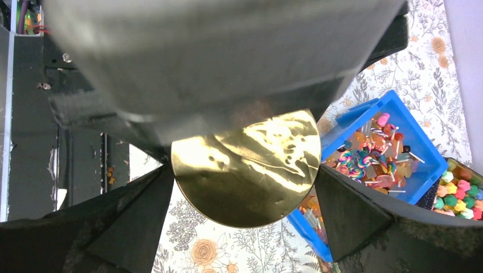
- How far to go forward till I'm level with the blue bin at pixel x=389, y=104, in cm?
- 20.7 cm
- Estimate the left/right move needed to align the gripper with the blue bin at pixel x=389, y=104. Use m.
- 0.230 m right
